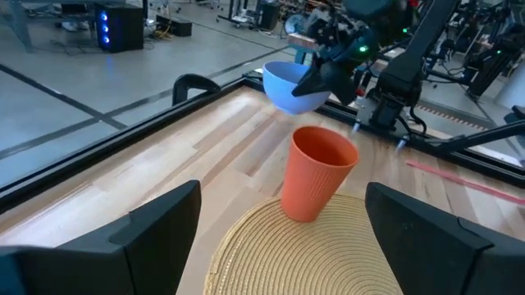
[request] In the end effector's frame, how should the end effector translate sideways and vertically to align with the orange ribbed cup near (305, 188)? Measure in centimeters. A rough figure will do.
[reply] 4cm to the right and 10cm down
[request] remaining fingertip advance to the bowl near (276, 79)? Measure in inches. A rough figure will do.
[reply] 16in
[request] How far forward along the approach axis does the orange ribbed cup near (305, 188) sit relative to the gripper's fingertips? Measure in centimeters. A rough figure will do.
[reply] 19cm
